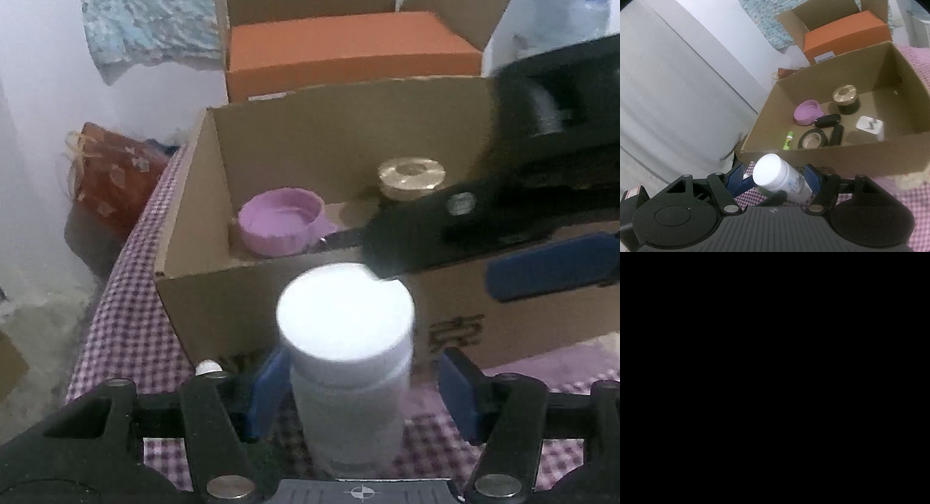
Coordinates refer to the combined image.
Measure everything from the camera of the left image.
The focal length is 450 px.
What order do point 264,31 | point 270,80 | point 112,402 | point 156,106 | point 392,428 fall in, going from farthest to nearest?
1. point 156,106
2. point 264,31
3. point 270,80
4. point 392,428
5. point 112,402

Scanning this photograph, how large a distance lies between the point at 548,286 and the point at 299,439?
0.527 ft

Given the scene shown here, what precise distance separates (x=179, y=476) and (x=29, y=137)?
37.30 inches

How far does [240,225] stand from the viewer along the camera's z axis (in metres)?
0.362

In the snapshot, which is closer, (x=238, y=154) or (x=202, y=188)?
(x=202, y=188)

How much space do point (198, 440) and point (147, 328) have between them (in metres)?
0.261

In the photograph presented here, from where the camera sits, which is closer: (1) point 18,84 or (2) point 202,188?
(2) point 202,188

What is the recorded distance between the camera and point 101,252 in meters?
1.189

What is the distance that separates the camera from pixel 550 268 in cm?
13.8

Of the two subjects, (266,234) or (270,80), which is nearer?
(266,234)

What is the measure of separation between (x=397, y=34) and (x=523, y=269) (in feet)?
2.281

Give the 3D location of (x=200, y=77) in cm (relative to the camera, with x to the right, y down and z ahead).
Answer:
(-36.4, -55.7, 136.4)

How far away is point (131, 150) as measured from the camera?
109.8 cm

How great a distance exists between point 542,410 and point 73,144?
46.77 inches

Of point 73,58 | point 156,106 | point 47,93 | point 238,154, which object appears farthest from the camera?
point 156,106

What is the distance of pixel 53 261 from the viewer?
1.039m

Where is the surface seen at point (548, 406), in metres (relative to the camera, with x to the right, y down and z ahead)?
(0.052, 0.035, 0.086)

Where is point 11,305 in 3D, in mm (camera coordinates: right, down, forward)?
(-856, 150, 1087)

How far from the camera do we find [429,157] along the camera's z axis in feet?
1.313

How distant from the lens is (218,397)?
0.314 ft

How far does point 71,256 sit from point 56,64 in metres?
0.504

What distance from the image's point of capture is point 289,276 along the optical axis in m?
0.191

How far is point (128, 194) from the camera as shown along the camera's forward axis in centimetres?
98.4
